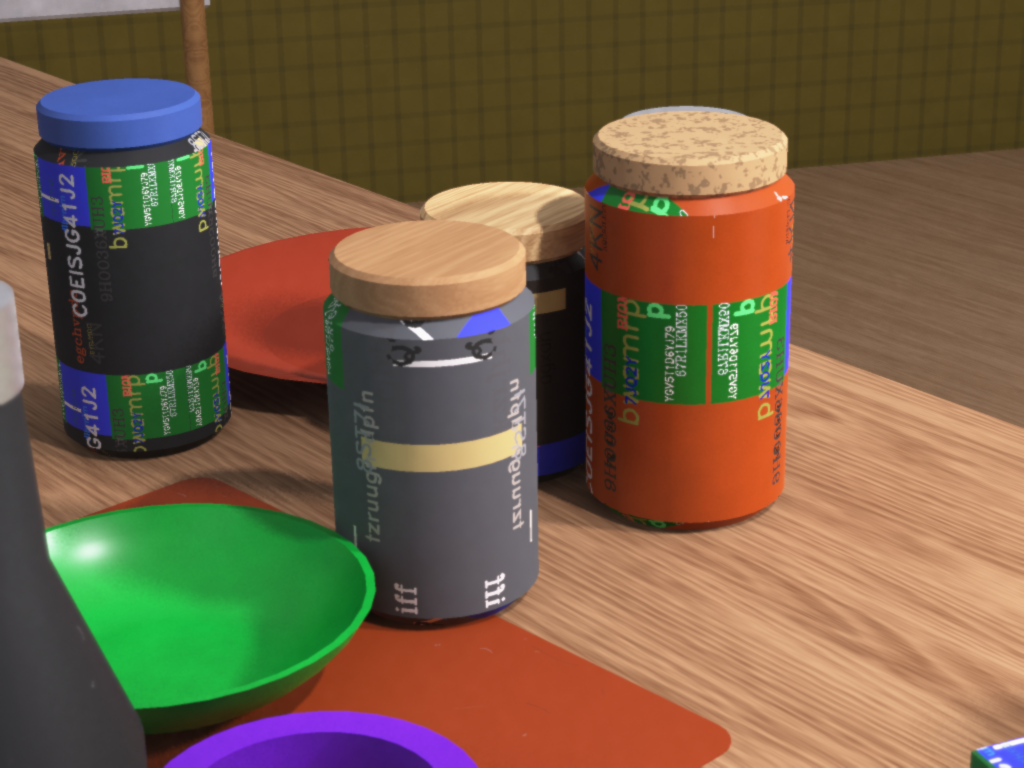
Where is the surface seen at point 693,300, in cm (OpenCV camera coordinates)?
(6.7, -3.1, 74.9)

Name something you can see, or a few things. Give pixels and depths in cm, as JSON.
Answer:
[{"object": "bowl", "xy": [211, 604], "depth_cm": 72.9}]

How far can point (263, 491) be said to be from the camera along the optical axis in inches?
32.74

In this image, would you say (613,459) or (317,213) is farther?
(317,213)

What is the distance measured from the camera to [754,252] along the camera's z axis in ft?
2.458

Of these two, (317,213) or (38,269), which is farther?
(317,213)

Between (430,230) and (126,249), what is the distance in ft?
0.539

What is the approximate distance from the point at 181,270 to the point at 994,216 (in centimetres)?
314.7

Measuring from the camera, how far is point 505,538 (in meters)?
0.714

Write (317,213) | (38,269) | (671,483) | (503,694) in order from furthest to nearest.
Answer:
(317,213) → (38,269) → (671,483) → (503,694)

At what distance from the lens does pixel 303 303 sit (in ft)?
3.384

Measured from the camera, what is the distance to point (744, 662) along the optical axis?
0.695 metres

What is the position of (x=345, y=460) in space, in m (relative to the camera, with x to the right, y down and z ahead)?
(-0.058, 0.027, 0.708)

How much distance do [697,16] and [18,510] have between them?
3.689 m

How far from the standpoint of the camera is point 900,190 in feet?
13.001

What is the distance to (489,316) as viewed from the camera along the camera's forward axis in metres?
0.684

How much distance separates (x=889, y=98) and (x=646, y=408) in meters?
3.470

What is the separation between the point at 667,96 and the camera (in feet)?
13.119
